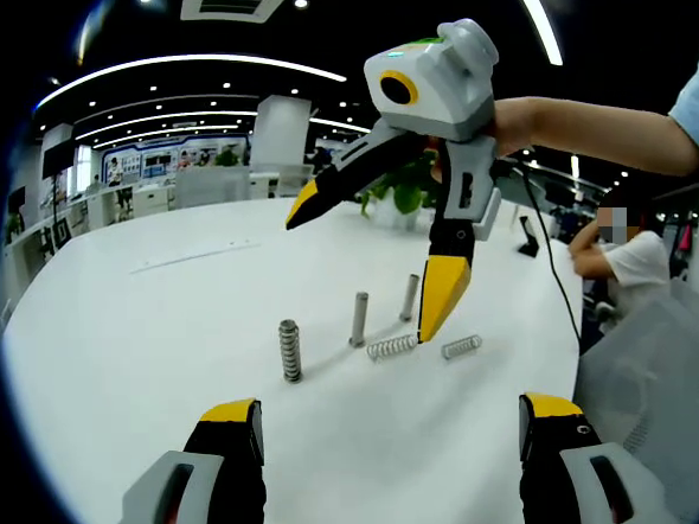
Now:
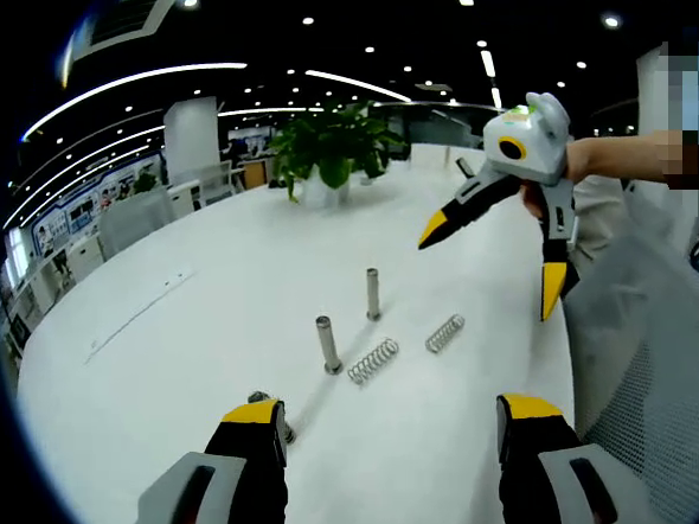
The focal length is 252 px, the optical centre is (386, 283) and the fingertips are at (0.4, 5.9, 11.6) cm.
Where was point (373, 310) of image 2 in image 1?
[406, 312]
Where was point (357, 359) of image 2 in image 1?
[379, 340]
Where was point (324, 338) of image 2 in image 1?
[358, 308]
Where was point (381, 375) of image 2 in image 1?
[395, 362]
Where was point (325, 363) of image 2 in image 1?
[350, 337]
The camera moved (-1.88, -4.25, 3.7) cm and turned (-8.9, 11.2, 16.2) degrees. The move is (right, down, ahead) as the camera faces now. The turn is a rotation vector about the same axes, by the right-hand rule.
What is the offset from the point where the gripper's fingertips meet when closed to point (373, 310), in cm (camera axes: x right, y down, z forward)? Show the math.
Same point in image 1: (406, 312)
Lens distortion: small
With the camera's turn undone = (406, 312) rotated by (8.9, -11.2, -16.2) degrees = (359, 273)
Parallax in y = 273 - 310 = -37 px
Pixels from centre = 273 - 283 = -10 px
Depth = (focal length · move down - pixels from centre · move ahead) / parallax = (252 · (-4.25) - (-10) · 3.7) / (-37) = (-1071 - (-37)) / (-37) = -1034 / (-37) = 27.9 cm
Right of the camera = (x - centre x) · depth / focal length = (373 - 386) · 27.9 / 252 = -1.4 cm
Down from the camera = (y - centre y) · depth / focal length = (310 - 283) · 27.9 / 252 = 3.0 cm
From the fingertips = (right, down, depth) - fingertips = (-1.4, 3.0, 27.9) - (0.4, 5.9, 11.6) = (-1.8, -2.9, 16.3) cm
Between the fingers? no
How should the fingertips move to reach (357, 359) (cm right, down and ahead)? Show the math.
Same point in image 1: (379, 340)
Lens distortion: small
With the camera's turn undone = (379, 340) rotated by (8.9, -11.2, -16.2) degrees = (341, 308)
Parallax in y = 308 - 359 = -51 px
Pixels from centre = 308 - 283 = 25 px
Depth = (focal length · move down - pixels from centre · move ahead) / parallax = (252 · (-4.25) - 25 · 3.7) / (-51) = (-1071 - 92.5) / (-51) = -1163.5 / (-51) = 22.8 cm
Right of the camera ≈ -2.8 cm
Down from the camera ≈ 7.1 cm
From the fingertips = (right, down, depth) - fingertips = (-2.8, 7.1, 22.8) - (0.4, 5.9, 11.6) = (-3.2, 1.2, 11.2) cm
Between the fingers? no
